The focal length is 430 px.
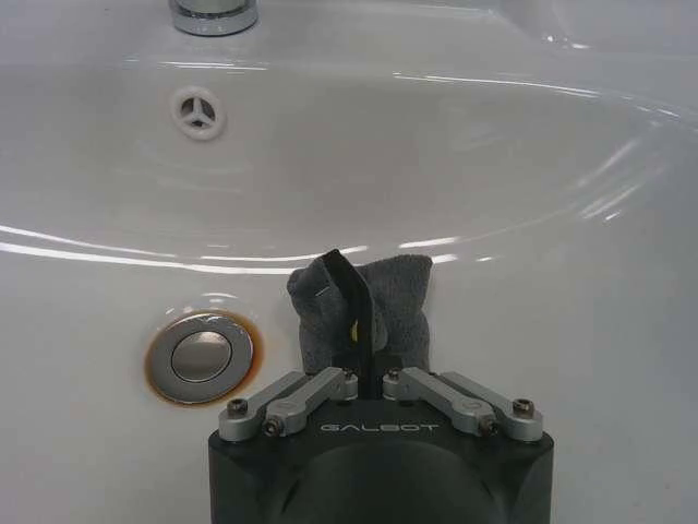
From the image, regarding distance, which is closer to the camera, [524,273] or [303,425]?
[303,425]

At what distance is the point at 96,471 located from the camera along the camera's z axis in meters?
0.21

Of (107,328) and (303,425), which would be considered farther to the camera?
(107,328)

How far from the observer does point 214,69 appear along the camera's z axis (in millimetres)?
226

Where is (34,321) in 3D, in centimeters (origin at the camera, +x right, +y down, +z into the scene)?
(-18.6, 3.4, 25.2)

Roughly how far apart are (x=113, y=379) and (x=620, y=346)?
29.1cm

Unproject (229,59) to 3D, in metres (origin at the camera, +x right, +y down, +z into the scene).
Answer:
(-0.062, -0.112, 0.230)

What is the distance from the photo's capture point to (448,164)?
0.24 m

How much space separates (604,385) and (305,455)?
0.20 meters

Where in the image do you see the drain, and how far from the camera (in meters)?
[201, 358], 0.250 meters

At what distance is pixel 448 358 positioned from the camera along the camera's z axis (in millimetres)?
246

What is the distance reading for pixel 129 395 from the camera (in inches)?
9.20

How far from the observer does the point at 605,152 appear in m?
0.23

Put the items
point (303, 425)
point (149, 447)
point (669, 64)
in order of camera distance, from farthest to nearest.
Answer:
point (669, 64)
point (149, 447)
point (303, 425)

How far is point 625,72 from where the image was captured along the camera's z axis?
23.6cm

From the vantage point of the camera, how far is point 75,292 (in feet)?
0.86

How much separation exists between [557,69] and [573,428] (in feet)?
0.65

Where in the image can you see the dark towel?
[398,300]

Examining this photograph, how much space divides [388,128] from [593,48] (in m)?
0.13
